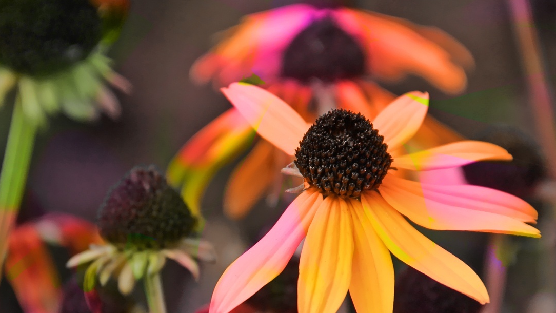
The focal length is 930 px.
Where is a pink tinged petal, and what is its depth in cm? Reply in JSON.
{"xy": [447, 210], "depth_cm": 15.7}
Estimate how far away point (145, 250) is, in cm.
18.5
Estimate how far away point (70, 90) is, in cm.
19.3
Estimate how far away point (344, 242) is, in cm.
15.2
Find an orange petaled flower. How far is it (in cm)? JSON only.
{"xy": [364, 209], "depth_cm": 16.0}
